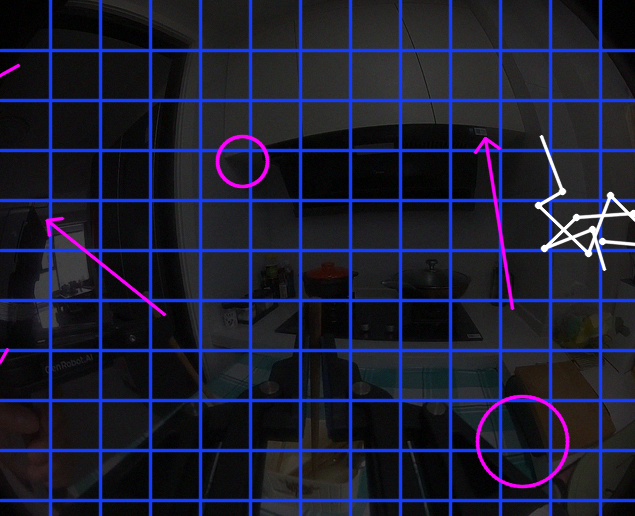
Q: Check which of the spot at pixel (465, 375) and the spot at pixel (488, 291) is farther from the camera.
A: the spot at pixel (488, 291)
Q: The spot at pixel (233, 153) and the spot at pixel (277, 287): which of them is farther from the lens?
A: the spot at pixel (277, 287)
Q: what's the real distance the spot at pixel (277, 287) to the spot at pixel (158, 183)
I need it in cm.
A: ~77.2 cm
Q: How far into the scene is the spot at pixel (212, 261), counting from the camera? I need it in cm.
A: ~92.0 cm
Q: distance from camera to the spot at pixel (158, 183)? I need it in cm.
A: ~75.9 cm
